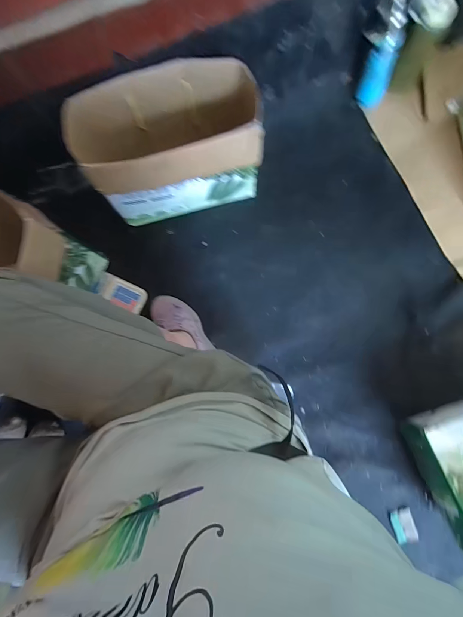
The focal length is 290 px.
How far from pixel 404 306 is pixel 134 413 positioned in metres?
0.69

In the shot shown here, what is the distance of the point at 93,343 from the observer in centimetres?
34.4

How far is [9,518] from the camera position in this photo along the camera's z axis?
0.35m

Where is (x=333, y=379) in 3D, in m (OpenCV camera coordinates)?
(0.255, 0.177, 0.728)

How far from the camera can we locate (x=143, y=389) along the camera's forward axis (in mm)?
336

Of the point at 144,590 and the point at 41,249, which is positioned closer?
the point at 144,590

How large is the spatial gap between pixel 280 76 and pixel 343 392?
77.2 centimetres

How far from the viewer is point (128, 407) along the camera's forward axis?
33.2 centimetres

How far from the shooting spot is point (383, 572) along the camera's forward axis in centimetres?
16.0

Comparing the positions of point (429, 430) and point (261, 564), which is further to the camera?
point (429, 430)

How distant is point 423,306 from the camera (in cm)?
72.4

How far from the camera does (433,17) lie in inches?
24.68

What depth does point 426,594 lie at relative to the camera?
15.6 centimetres

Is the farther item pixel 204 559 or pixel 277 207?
pixel 277 207

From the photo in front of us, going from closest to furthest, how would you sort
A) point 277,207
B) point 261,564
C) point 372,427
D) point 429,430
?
point 261,564 → point 429,430 → point 372,427 → point 277,207

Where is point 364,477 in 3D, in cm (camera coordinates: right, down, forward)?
(31.9, 40.5, 69.9)

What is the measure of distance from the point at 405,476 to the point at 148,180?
89.8 centimetres

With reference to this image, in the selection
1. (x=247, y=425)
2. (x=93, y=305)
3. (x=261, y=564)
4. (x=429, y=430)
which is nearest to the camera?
(x=261, y=564)

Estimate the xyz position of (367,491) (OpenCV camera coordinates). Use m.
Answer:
(0.323, 0.435, 0.694)

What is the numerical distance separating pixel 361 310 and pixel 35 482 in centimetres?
72.5

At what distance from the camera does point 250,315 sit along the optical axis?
76.7 centimetres

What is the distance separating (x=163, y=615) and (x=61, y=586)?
0.08m

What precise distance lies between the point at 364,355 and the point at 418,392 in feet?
0.47
